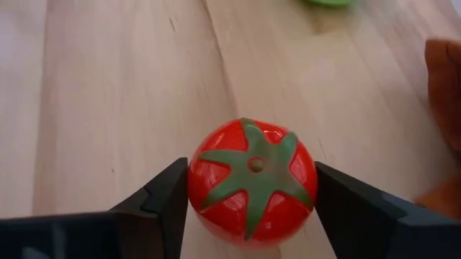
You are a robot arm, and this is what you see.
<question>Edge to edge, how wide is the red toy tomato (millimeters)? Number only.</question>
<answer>50</answer>
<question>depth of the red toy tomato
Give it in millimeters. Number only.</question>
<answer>84</answer>
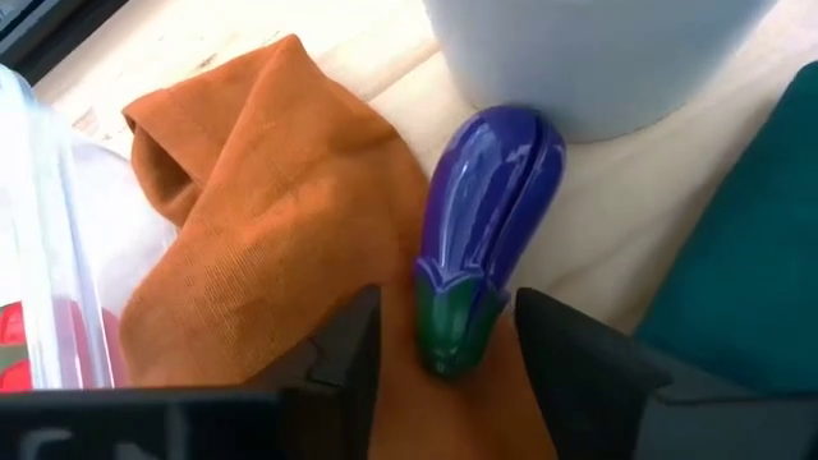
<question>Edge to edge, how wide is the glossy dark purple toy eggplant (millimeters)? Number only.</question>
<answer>25</answer>
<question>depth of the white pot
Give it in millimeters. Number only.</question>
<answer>90</answer>
